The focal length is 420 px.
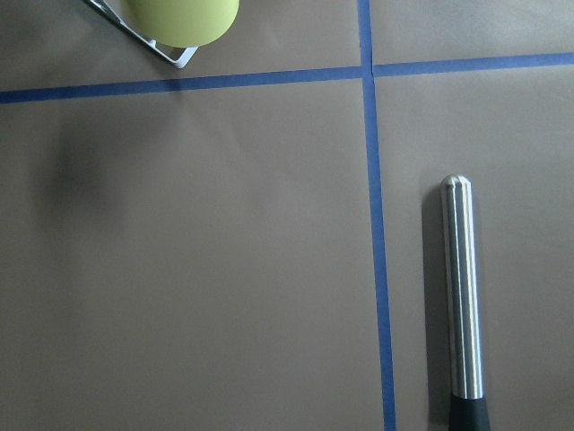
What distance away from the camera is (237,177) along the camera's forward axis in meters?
0.34

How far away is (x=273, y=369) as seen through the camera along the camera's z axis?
1.124 ft

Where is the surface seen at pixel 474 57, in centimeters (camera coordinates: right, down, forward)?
(15.3, -13.1, 34.0)

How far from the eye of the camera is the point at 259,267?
13.47 inches

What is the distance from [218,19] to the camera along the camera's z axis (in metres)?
0.25

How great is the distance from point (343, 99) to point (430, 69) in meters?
0.07

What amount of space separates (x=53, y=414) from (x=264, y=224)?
0.23 metres

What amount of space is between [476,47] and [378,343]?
0.26 metres

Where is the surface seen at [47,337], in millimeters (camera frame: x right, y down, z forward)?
(-198, 98, 343)

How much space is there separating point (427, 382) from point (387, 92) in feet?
0.79

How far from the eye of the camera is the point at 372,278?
342 mm

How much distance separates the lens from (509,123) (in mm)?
340

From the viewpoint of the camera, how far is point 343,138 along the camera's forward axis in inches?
13.43

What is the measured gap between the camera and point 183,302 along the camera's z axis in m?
0.34

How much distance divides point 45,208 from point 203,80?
16.7cm

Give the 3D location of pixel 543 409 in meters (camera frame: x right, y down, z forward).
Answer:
(0.211, 0.157, 0.342)

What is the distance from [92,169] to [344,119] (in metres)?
0.21

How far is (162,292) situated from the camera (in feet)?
1.12
